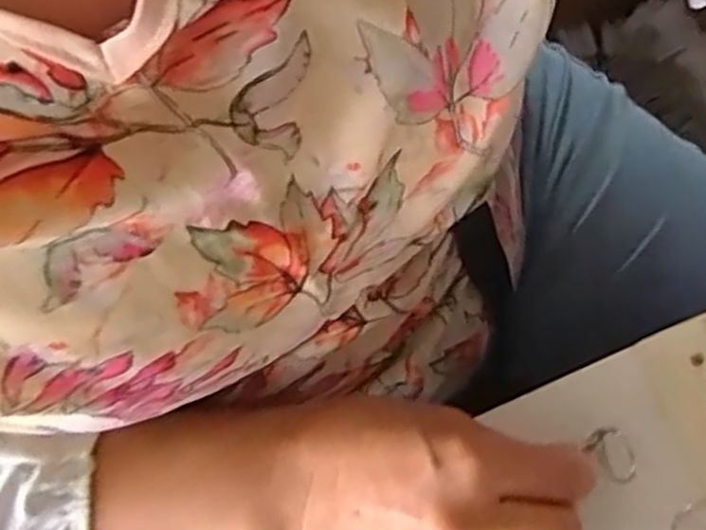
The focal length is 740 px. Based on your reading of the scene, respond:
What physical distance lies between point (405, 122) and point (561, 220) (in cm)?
23.8

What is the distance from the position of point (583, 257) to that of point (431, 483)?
21.4 centimetres

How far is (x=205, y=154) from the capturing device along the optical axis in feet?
0.625

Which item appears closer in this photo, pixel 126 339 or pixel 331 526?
pixel 126 339

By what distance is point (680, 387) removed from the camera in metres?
0.315

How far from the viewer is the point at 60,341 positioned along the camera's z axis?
213 mm

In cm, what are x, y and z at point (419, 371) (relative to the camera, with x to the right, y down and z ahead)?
(3.4, 5.1, 36.0)

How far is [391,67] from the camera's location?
0.212 metres

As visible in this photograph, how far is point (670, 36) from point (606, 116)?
0.552 meters

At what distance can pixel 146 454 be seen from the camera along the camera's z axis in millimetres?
297

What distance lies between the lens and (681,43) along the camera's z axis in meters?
0.898

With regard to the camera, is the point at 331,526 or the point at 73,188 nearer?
the point at 73,188

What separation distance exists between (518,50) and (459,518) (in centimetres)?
15.8

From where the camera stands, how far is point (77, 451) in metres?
0.290

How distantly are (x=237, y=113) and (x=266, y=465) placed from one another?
0.483 feet

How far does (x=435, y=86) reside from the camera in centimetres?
22.3

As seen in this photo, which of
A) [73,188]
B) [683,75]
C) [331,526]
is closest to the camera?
[73,188]

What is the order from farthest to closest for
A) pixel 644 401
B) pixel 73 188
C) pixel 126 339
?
1. pixel 644 401
2. pixel 126 339
3. pixel 73 188

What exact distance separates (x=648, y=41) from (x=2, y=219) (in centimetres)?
92.1

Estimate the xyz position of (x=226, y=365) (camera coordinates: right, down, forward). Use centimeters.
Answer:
(-3.8, 3.2, 24.8)

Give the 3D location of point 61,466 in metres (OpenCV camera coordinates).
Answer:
(-0.099, 0.071, 0.287)

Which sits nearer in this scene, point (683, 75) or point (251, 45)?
point (251, 45)

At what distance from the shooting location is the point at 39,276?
0.656 ft
